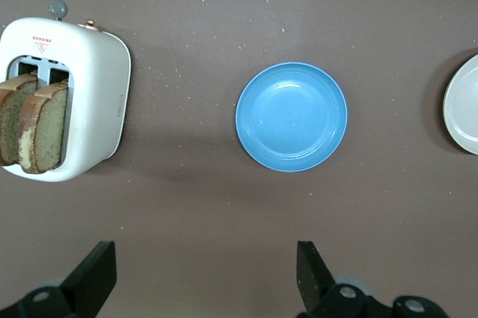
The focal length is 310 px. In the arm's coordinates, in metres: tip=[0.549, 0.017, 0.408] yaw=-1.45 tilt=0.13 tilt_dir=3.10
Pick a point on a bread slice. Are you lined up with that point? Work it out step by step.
Bread slice: at (3, 100)
Where the gripper would land: (225, 117)
Offset right in the image ~ -0.244 m
Offset up in the image ~ 0.061 m
Image right, in the arm's axes = (cos(yaw), sin(yaw)) = (cos(-1.45), sin(-1.45)) = (0.121, -0.993)
Image up, in the arm's axes = (-sin(yaw), cos(yaw)) = (0.993, 0.121)
Move = offset right * image right + offset up * image up = -0.244 * (0.121, -0.993) + 0.061 * (0.993, 0.121) = (0.031, 0.250) m
Target = tip + move = (0.549, 0.017) + (0.031, 0.250) = (0.580, 0.267) m
Length of the move = sqrt(0.031**2 + 0.250**2) = 0.252 m
Lined up (within 0.02 m)? 0.252 >= 0.02, so no
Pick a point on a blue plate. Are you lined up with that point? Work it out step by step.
Blue plate: at (292, 110)
Where the gripper would land: (225, 117)
Offset right in the image ~ 0.121 m
Offset up in the image ~ 0.012 m
Image right, in the arm's axes = (cos(yaw), sin(yaw)) = (cos(-1.45), sin(-1.45)) = (0.121, -0.993)
Image up, in the arm's axes = (-sin(yaw), cos(yaw)) = (0.993, 0.121)
Move = offset right * image right + offset up * image up = 0.121 * (0.121, -0.993) + 0.012 * (0.993, 0.121) = (0.027, -0.119) m
Target = tip + move = (0.549, 0.017) + (0.027, -0.119) = (0.576, -0.102) m
Length of the move = sqrt(0.027**2 + (-0.119)**2) = 0.122 m
Lined up (within 0.02 m)? 0.122 >= 0.02, so no
